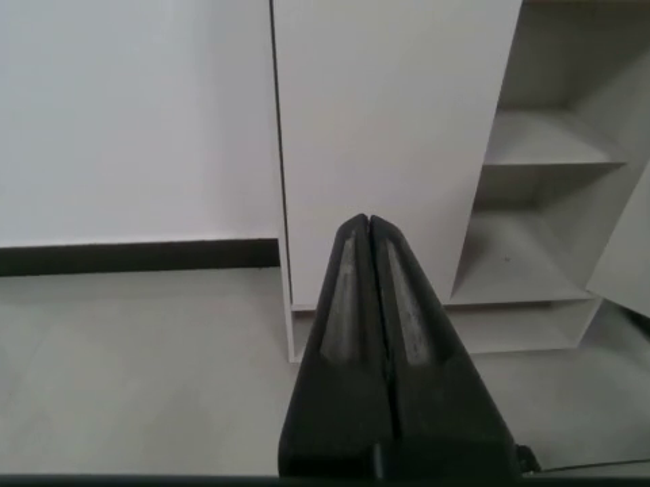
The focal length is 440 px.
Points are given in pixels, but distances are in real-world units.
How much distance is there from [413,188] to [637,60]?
26.4 centimetres

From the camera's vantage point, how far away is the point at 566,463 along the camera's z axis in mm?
432

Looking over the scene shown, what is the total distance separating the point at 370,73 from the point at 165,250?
414mm

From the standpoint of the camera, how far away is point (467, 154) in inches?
14.82

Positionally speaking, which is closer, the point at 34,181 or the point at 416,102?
the point at 416,102

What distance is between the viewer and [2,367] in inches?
20.21

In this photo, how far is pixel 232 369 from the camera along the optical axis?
51.2 cm

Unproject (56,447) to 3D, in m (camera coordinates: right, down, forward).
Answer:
(-0.268, 0.203, 0.440)

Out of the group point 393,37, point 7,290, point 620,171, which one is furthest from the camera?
point 7,290

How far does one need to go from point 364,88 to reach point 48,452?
455mm

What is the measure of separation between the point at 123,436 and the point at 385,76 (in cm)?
42.4

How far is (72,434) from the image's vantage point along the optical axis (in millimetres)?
450

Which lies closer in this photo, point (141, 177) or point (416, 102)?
point (416, 102)

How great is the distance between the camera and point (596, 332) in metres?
0.57

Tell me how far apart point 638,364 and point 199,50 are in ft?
2.06

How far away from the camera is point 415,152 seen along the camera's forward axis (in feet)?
1.22

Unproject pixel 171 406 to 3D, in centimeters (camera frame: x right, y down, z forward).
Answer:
(-16.6, 17.6, 47.6)

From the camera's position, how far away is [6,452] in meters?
0.44

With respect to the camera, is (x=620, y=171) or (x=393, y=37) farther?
(x=620, y=171)

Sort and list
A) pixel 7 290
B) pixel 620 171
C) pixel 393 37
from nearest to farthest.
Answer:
pixel 393 37, pixel 620 171, pixel 7 290

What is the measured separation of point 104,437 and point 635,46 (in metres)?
0.66

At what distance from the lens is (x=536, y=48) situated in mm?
515

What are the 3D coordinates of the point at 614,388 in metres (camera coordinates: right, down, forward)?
(0.334, 0.168, 0.500)
